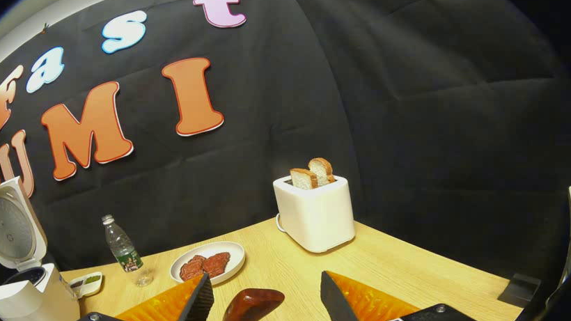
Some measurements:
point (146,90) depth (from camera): 0.578 m
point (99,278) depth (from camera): 0.398 m
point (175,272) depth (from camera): 0.419 m
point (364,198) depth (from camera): 0.808 m
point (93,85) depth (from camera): 0.497 m
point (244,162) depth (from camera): 0.710 m
